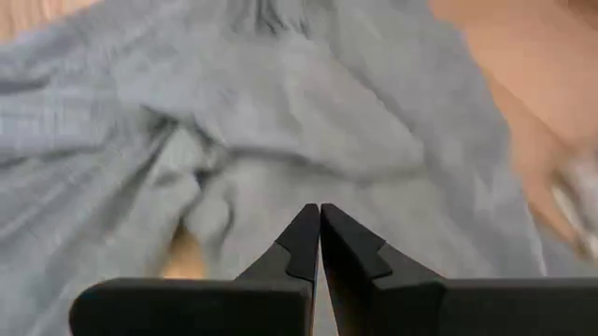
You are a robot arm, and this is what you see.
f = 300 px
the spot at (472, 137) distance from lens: 19.9 cm
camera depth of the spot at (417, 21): 24.6 cm
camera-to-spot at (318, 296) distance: 16.2 cm
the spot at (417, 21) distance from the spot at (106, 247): 27.4 cm
